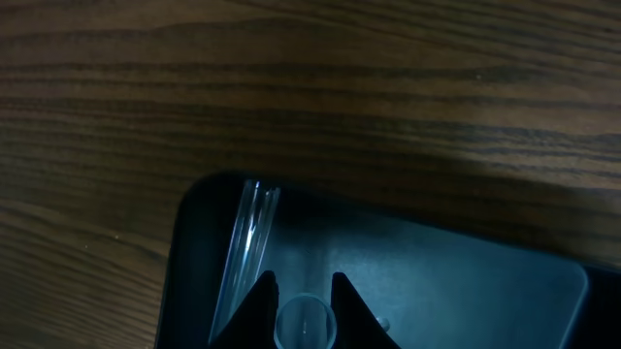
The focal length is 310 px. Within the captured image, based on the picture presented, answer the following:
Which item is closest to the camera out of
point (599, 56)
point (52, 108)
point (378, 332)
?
point (378, 332)

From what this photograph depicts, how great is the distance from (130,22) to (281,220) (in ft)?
0.399

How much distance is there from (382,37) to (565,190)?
0.349ft

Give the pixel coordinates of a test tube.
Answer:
[306, 323]

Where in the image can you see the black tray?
[195,253]

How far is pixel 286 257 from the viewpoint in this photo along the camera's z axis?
155 millimetres

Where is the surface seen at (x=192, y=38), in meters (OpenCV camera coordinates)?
(-0.054, -0.065, 0.149)

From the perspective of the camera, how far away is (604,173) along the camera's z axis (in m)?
0.137

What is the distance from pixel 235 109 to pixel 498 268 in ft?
0.474

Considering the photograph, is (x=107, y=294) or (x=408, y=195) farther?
(x=107, y=294)

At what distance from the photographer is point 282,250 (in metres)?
0.155

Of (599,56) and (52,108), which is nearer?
(599,56)

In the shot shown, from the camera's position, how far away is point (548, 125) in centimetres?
13.6

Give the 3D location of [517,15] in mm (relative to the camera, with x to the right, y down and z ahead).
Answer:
(91, -69, 133)

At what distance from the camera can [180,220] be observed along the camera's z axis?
15.9 centimetres

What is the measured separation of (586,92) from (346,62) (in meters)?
0.104

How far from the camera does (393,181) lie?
0.146 metres

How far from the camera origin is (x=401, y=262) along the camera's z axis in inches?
5.90

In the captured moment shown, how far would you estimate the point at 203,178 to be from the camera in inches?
6.19
